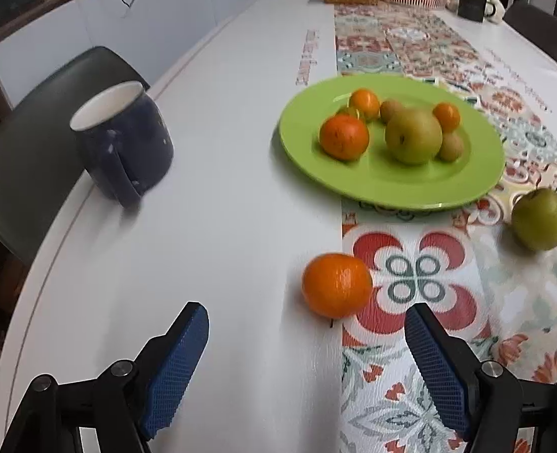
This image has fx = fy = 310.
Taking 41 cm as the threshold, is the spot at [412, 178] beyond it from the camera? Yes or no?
No.
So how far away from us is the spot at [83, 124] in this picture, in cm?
23.3
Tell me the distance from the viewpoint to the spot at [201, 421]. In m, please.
0.151
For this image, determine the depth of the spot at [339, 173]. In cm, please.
23.8
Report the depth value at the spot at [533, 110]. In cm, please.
31.0
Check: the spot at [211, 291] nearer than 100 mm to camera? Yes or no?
No.
